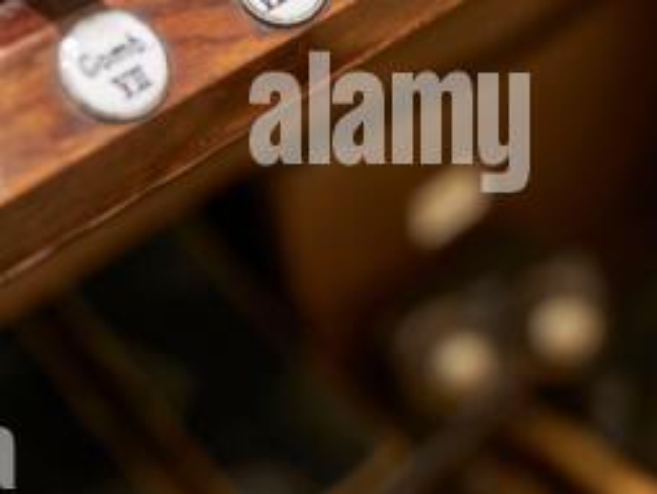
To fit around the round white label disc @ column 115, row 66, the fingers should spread 1.8 cm.
